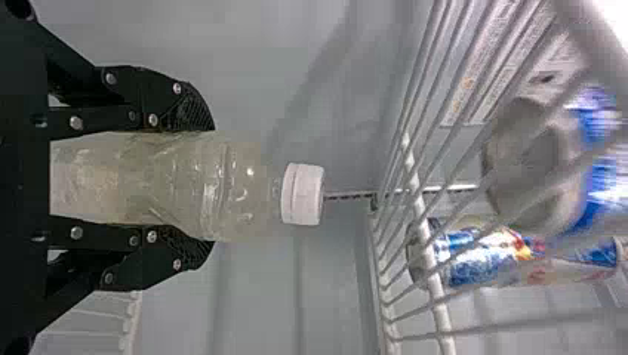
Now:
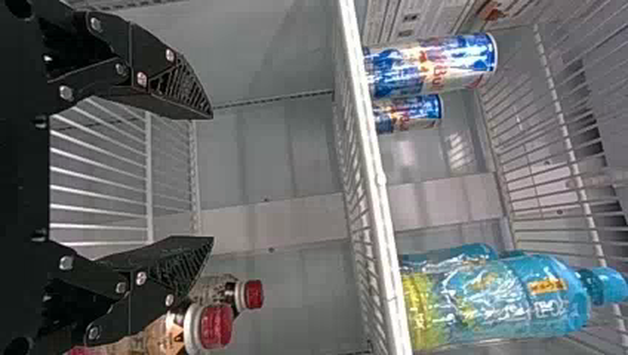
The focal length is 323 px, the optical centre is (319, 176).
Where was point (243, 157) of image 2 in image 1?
[221, 287]
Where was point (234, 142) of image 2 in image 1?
[211, 261]
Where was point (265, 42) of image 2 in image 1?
[278, 102]
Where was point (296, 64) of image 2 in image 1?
[325, 147]
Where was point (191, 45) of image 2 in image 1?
hidden
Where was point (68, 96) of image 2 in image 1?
on the gripper
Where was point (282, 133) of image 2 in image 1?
[287, 253]
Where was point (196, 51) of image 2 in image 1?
hidden
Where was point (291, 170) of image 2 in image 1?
[296, 317]
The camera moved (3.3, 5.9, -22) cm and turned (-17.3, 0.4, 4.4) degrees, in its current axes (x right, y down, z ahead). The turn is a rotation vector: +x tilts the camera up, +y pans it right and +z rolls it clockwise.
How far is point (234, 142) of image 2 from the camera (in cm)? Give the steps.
Match in image 1: (211, 261)
Lens distortion: small
Corrected for the turn = (211, 261) rotated by (17.3, -0.4, -4.4) degrees = (215, 170)
Shift in y = 170 - 142 = 28 px
Pixels from centre = 170 - 176 = -6 px
Depth = (focal length * move down - pixels from centre * move ahead) / shift = (323 * 5.9 - (-6) * (-22)) / 28 = (1905.7 - 132) / 28 = 1773.7 / 28 = 63.3 cm
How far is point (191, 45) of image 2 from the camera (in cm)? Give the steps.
Match in image 1: hidden, so can't triangulate
Estimated depth ~ 42.3 cm
